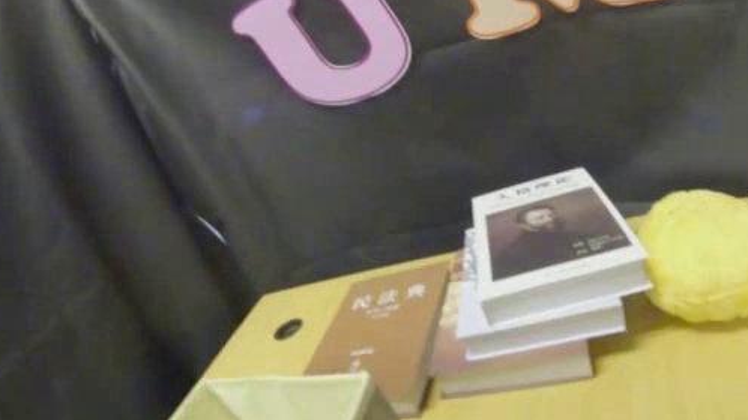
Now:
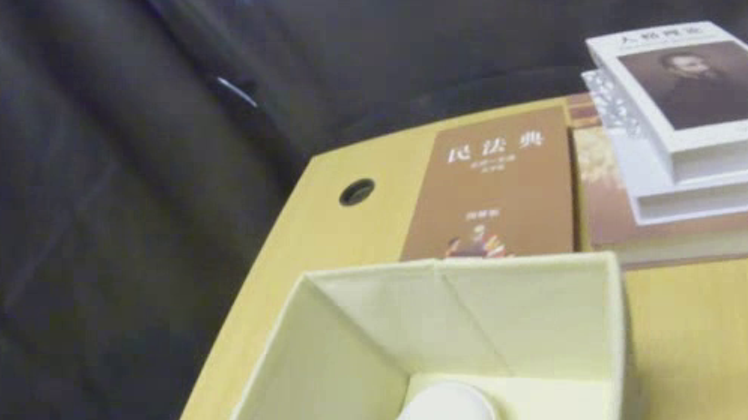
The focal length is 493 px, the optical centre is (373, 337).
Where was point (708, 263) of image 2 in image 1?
[527, 387]
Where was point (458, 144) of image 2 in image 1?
[363, 294]
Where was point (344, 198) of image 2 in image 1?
[278, 334]
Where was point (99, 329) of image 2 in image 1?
[67, 413]
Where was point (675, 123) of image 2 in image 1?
[496, 275]
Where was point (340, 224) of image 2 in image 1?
[267, 354]
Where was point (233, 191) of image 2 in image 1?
[196, 315]
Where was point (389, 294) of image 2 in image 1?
[256, 400]
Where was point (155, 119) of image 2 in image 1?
[138, 245]
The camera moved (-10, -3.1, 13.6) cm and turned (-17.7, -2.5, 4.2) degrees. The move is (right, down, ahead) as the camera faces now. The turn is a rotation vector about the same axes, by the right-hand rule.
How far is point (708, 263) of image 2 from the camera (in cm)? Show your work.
Same point in image 1: (527, 387)
Lens distortion: too large to triangulate
Depth by eye ≈ 33.8 cm
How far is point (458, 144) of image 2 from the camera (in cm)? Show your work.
Same point in image 1: (363, 294)
Lens distortion: too large to triangulate
Depth by eye ≈ 54.8 cm
